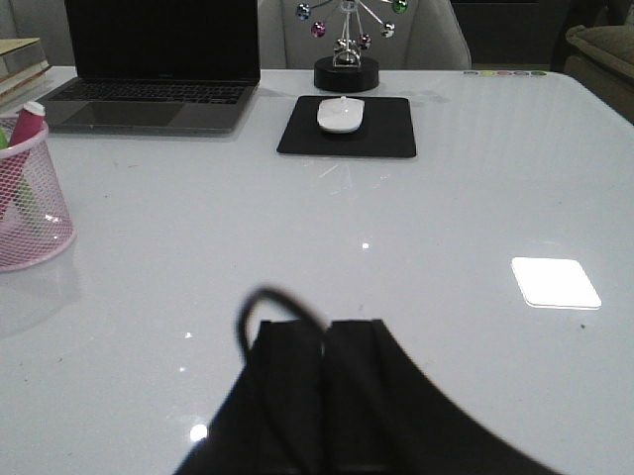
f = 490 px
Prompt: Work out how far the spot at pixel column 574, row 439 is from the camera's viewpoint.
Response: 26.3 cm from the camera.

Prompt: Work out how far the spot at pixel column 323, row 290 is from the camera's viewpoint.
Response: 36.6 cm from the camera.

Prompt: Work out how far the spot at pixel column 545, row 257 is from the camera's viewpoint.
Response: 39.8 cm from the camera.

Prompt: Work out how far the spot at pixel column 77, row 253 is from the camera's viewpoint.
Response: 40.8 cm from the camera.

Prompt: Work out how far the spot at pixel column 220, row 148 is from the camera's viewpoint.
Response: 58.3 cm from the camera.

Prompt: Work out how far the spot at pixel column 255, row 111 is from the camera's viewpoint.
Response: 68.8 cm from the camera.

